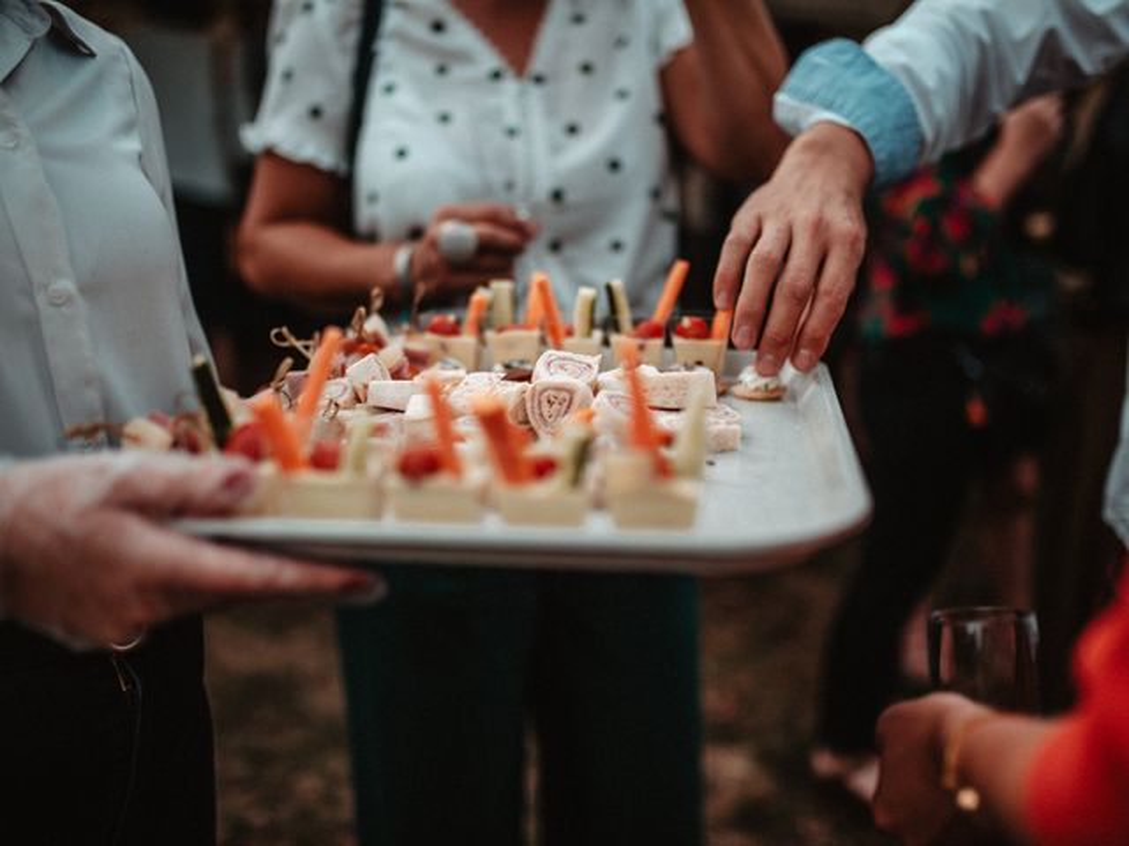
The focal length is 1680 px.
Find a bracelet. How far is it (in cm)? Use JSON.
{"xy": [953, 764], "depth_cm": 90.8}
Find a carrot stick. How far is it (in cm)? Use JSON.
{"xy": [641, 413], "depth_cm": 98.9}
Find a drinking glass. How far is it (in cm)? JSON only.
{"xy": [986, 656], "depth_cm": 105.6}
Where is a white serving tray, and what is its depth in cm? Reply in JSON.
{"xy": [729, 527], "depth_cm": 93.9}
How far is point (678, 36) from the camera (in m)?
1.426
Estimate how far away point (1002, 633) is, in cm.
105.7
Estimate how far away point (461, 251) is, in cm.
134.1
